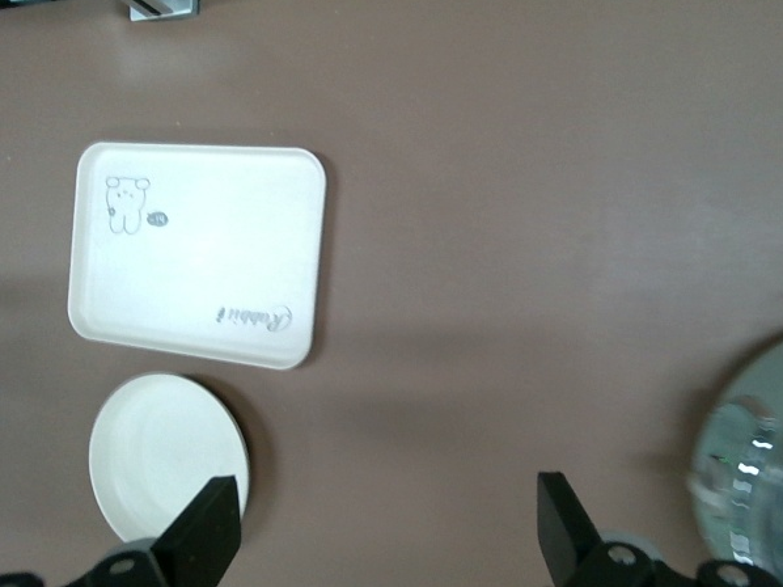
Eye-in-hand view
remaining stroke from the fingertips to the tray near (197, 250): 0.38 m.
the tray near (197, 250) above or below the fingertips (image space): Above.
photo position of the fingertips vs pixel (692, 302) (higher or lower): Lower.
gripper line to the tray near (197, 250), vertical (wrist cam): 0.07 m up.
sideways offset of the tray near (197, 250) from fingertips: 0.22 m to the left.
